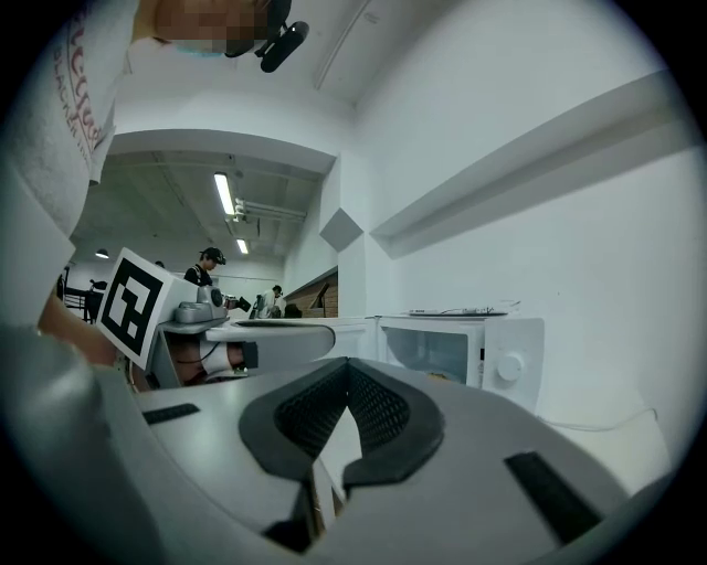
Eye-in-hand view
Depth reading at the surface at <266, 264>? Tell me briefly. I'd estimate 546.5 centimetres.
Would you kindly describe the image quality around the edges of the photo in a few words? Dark corners with strong fisheye distortion.
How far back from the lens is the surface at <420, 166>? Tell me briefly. The surface at <420, 166> sits about 62.4 centimetres away.
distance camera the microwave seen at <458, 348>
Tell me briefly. I'd say 52.7 centimetres.
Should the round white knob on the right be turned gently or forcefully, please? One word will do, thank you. Gently
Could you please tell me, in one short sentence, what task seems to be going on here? Someone seems to be using a gripper to work near a white microwave.
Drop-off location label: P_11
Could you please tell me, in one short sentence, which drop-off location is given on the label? The drop-off location is P_11.
